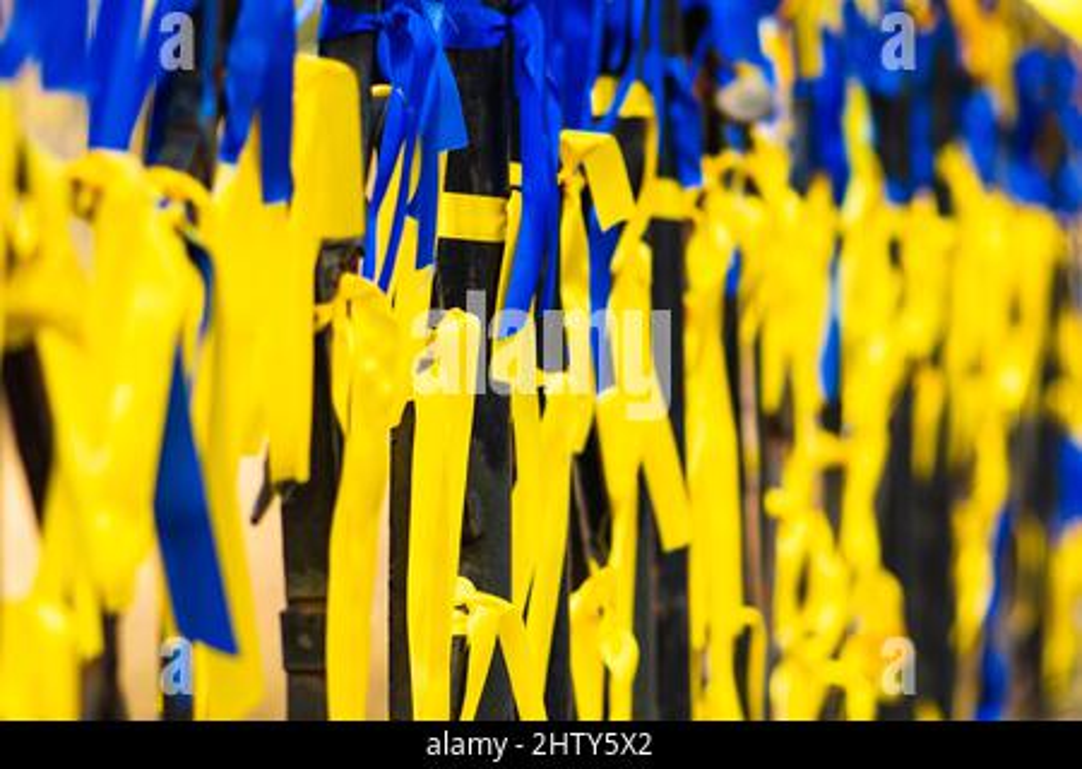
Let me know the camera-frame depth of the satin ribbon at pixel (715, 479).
Around 1558 millimetres.

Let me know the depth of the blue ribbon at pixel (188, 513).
Around 1093 millimetres.

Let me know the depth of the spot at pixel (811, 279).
Around 1712 millimetres.

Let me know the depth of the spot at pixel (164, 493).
Around 1089 millimetres.

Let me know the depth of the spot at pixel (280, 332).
Around 1166 millimetres.

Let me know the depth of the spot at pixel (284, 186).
Around 1161 millimetres.

